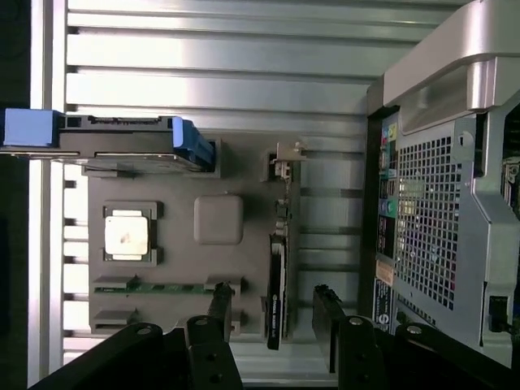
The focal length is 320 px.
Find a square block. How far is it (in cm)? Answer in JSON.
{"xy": [219, 214], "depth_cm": 19.0}
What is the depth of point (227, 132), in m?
0.332
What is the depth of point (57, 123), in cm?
17.7
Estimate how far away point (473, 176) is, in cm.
18.3
